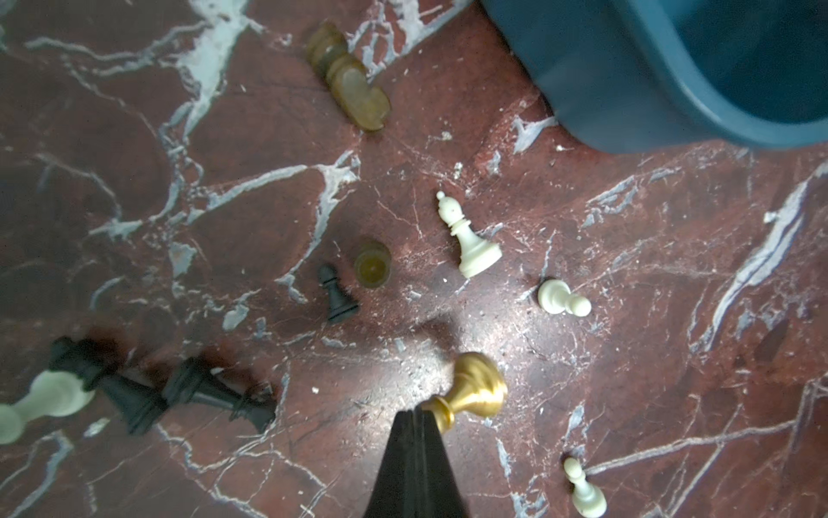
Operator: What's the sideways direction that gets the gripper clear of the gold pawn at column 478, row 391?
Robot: left
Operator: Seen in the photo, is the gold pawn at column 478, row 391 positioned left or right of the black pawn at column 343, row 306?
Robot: right
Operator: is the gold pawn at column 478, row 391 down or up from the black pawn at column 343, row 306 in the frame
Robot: down
